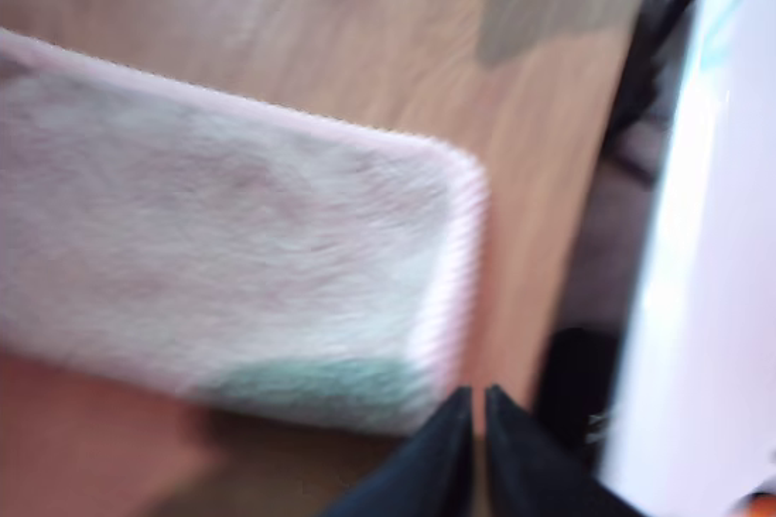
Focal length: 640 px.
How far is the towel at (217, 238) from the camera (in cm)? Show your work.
Real span ≈ 13.6 cm
Opposite edges: (178, 395), (253, 100)
Apparent span = sqrt((253 - 178)^2 + (395 - 100)^2) = 304 px
Depth = focal length * real span / apparent span = 640 * 13.6 / 304 = 28.6 cm
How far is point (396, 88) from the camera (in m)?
0.307
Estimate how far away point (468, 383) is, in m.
0.249
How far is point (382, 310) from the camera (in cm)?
25.9
